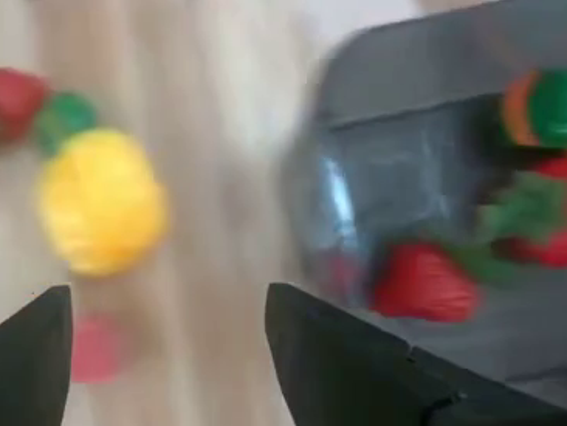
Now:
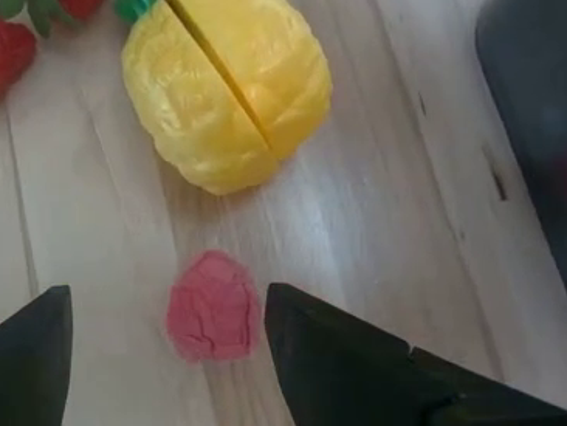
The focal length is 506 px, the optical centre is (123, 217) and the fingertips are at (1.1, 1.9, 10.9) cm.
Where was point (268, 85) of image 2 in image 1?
[122, 224]
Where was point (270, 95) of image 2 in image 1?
[122, 229]
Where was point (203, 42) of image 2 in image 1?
[85, 192]
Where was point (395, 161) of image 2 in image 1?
[222, 250]
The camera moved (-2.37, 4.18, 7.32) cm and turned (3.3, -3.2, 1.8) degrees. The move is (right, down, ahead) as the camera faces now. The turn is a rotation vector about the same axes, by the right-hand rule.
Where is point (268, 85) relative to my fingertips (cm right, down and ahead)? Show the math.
Same point in image 1: (122, 224)
Lens distortion: small
With the camera's turn undone = (122, 224) rotated by (-3.3, 3.2, -1.8) degrees = (151, 253)
Parallax in y = 253 − 85 = 168 px
Pixels from centre = 253 − 217 = 36 px
Depth = (focal length × move down − pixels from centre × move ahead) / parallax = (506 × 4.18 − 36 × 7.32) / 168 = (2115.08 − 263.52) / 168 = 1851.56 / 168 = 11.0 cm
Right of the camera = (x − centre x) × depth / focal length = (268 − 123) × 11.0 / 506 = 3.2 cm
Down from the camera = (y − centre y) × depth / focal length = (85 − 217) × 11.0 / 506 = -2.9 cm
Offset = (right, down, depth) − fingertips = (3.2, -2.9, 11.0) − (1.1, 1.9, 10.9) = (2.1, -4.8, 0.1) cm
Between the fingers? no
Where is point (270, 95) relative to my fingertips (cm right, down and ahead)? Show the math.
Same point in image 1: (122, 229)
Lens distortion: small
With the camera's turn undone = (122, 229) rotated by (-3.3, 3.2, -1.8) degrees = (151, 258)
Parallax in y = 258 − 95 = 163 px
Pixels from centre = 258 − 217 = 41 px
Depth = (focal length × move down − pixels from centre × move ahead) / parallax = (506 × 4.18 − 41 × 7.32) / 163 = (2115.08 − 300.12) / 163 = 1814.96 / 163 = 11.1 cm
Right of the camera = (x − centre x) × depth / focal length = (270 − 123) × 11.1 / 506 = 3.2 cm
Down from the camera = (y − centre y) × depth / focal length = (95 − 217) × 11.1 / 506 = -2.7 cm
Offset = (right, down, depth) − fingertips = (3.2, -2.7, 11.1) − (1.1, 1.9, 10.9) = (2.1, -4.6, 0.2) cm
Between the fingers? no
